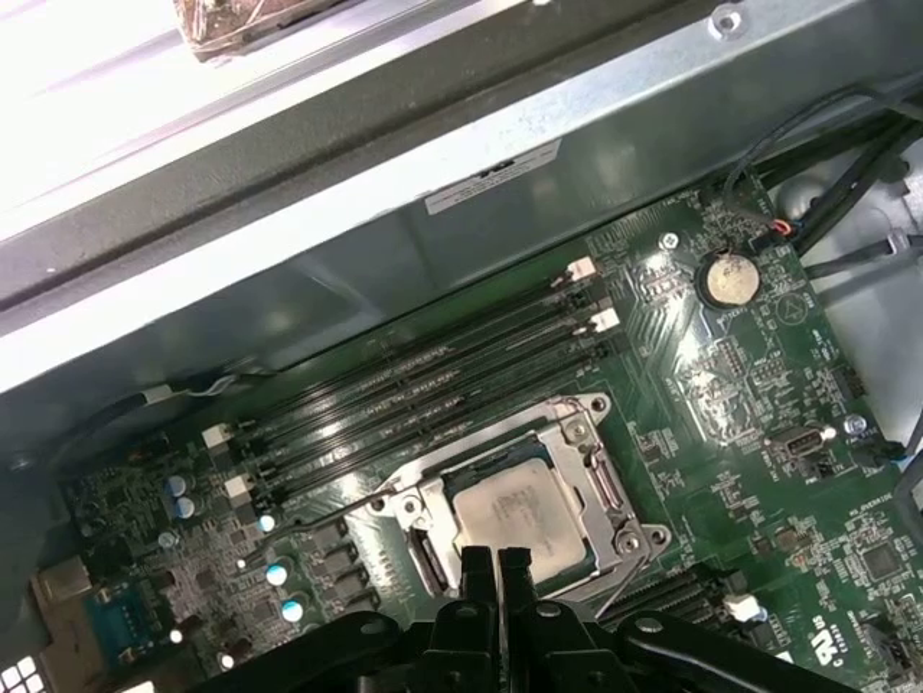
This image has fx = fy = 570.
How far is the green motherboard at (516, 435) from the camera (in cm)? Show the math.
Actual size ≈ 27.6 cm
Edges: (172, 427), (880, 444)
Size in the image = √((880 − 172)² + (444 − 427)²) = 708 px
Depth = focal length × actual size / size in the image = 570 × 27.6 / 708 = 22.2 cm
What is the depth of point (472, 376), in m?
0.222
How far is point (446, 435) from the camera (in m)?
0.223
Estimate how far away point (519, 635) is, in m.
0.110
